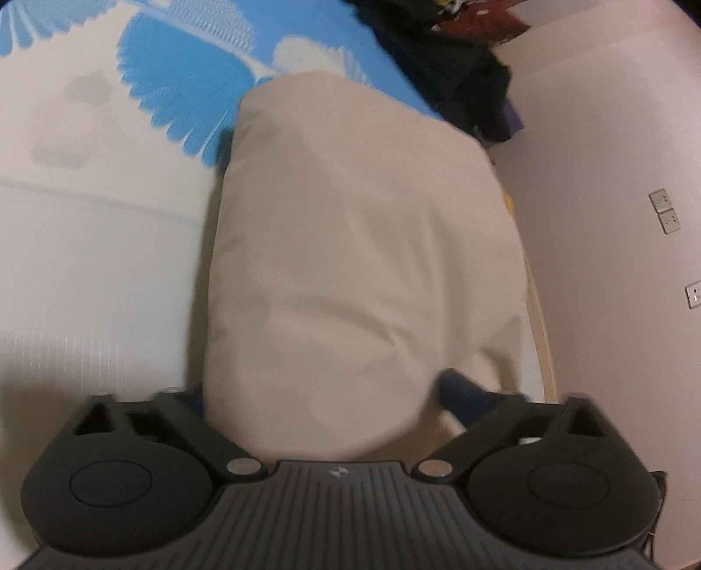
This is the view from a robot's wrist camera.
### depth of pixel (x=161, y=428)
~7.8 centimeters

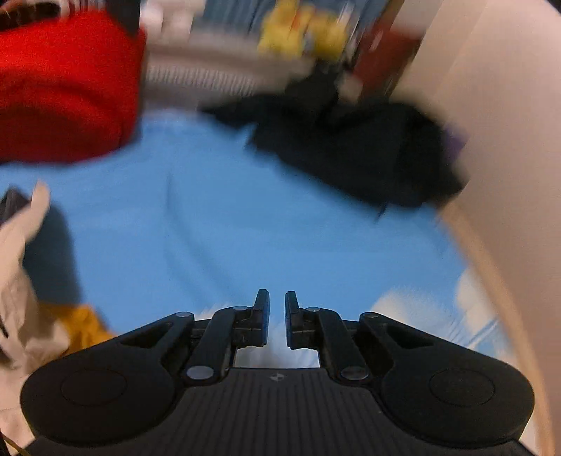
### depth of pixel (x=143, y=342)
~7.1 centimeters

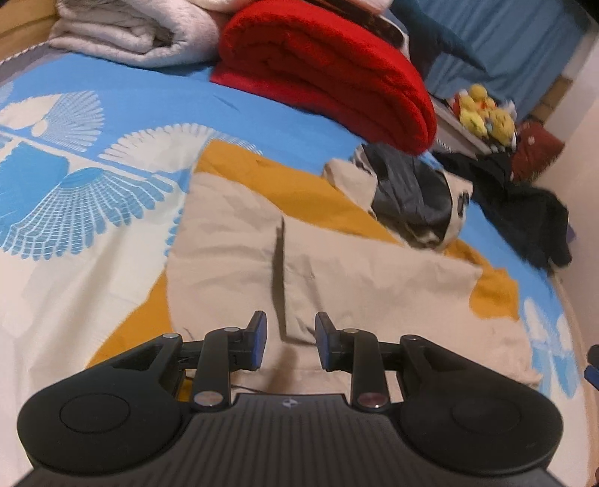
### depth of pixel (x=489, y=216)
~77.3 centimeters

